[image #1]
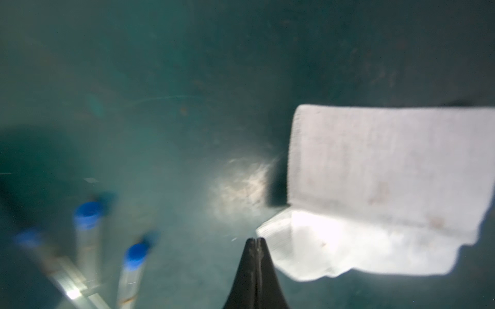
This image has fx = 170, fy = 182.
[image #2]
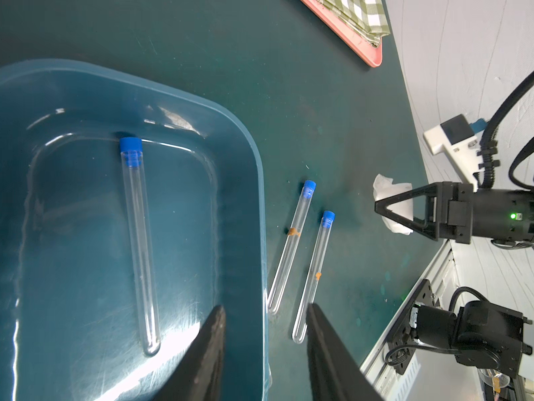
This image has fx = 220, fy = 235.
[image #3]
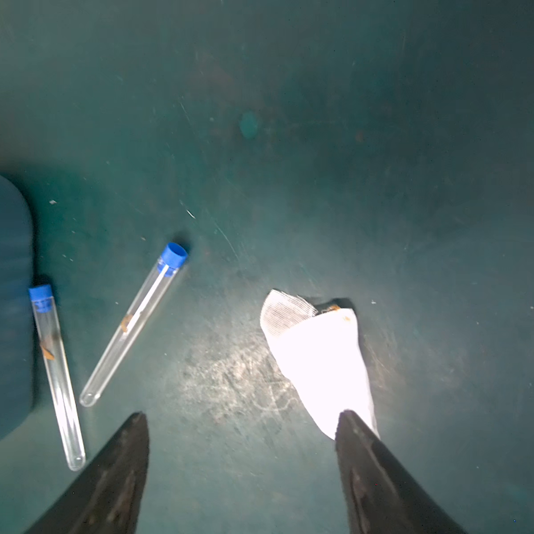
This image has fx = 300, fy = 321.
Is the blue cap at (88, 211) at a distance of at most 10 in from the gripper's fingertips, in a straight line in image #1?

yes

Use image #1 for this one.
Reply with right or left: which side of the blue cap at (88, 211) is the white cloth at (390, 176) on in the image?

right

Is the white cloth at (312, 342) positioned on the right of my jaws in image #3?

yes

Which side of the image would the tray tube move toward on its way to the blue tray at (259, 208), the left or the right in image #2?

right

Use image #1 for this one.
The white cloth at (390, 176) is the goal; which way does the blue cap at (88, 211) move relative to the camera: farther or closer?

closer

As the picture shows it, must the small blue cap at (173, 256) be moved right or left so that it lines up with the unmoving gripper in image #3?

right

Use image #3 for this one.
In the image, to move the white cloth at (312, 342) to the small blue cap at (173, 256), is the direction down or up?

up

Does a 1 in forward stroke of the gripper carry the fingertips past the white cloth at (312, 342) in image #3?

no

